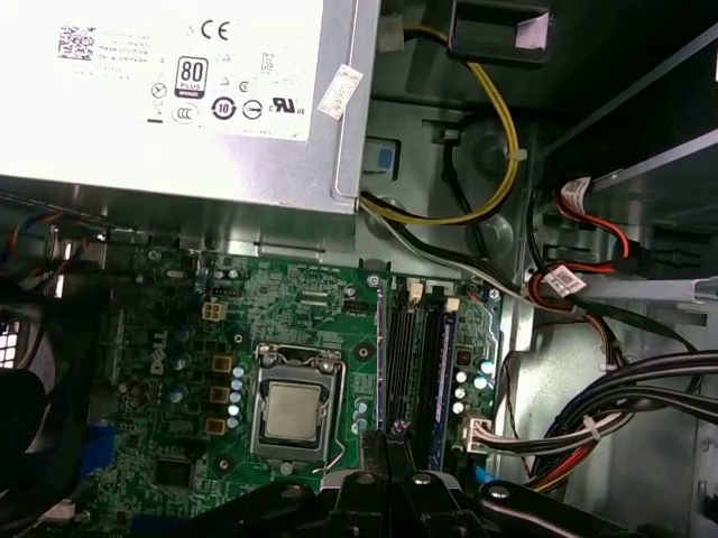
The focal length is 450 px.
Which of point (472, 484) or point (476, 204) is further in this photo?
point (476, 204)

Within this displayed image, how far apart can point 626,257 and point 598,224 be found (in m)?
0.019

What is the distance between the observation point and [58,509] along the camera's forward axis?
0.773ft

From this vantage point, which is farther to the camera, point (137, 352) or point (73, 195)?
point (137, 352)

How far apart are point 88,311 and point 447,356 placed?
185 millimetres

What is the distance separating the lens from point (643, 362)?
20.9 cm

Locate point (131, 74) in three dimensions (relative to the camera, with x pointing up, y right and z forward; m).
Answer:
(0.058, -0.065, 0.126)

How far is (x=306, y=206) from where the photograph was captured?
0.126m

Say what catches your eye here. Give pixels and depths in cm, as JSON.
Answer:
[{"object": "thin blue-green strip", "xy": [452, 359], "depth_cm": 25.1}, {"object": "processor socket", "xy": [294, 409], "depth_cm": 25.9}]

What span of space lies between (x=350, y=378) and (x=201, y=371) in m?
0.089

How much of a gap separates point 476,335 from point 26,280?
23.3 cm

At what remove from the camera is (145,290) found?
26.5 centimetres

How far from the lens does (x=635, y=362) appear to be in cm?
21.3

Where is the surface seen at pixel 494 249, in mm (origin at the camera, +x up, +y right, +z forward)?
(16, 86, 279)

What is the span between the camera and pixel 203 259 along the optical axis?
0.266 metres

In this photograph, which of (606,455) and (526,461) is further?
(606,455)

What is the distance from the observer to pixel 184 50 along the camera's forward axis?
0.415ft

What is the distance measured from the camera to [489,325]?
0.876ft
